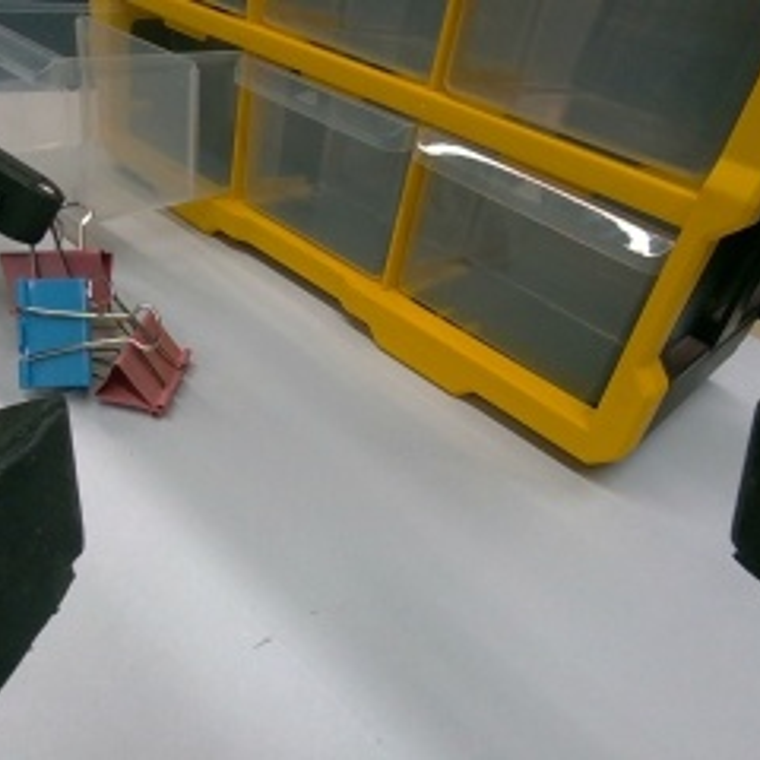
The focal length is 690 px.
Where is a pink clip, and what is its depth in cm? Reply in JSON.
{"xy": [140, 384], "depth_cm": 26.8}
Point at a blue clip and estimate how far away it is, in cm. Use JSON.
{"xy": [52, 299], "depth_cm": 26.1}
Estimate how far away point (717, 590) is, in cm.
24.6
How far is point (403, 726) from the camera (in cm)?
18.4
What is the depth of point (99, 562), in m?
0.211
